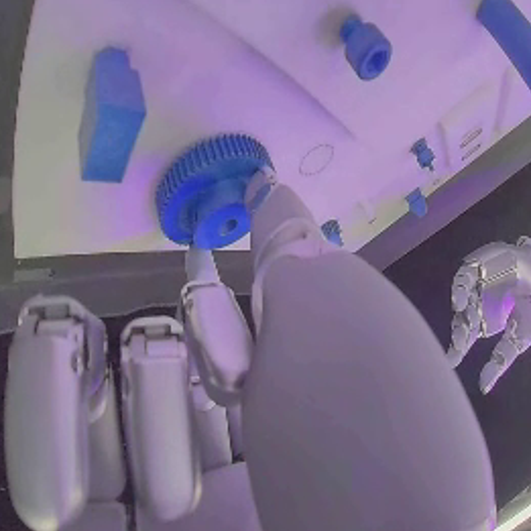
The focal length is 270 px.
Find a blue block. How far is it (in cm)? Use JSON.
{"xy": [114, 112], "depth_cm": 5.3}
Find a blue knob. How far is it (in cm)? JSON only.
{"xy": [367, 47], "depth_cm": 6.8}
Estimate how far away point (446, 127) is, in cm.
17.6
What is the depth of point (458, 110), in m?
0.161
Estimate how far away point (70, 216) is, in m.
0.101
